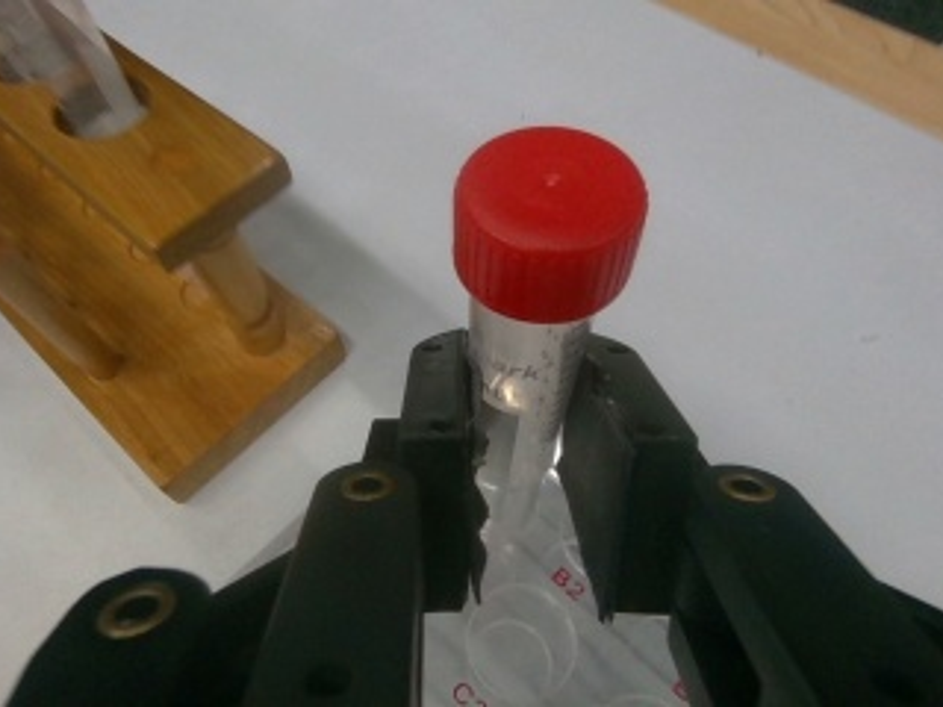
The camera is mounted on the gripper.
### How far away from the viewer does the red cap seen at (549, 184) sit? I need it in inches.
approx. 2.2 inches

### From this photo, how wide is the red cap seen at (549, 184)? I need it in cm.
approx. 1.6 centimetres

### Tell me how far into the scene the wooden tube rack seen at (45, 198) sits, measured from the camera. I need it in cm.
approx. 23.1 centimetres

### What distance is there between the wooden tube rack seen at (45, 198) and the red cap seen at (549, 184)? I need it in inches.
approx. 9.4 inches

